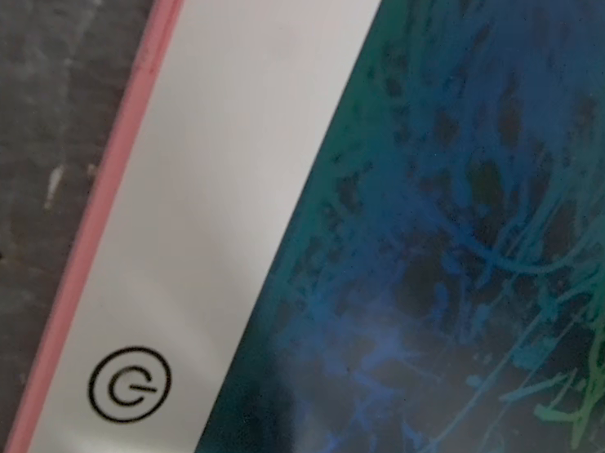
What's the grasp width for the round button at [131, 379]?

13 mm

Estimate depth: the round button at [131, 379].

87 mm

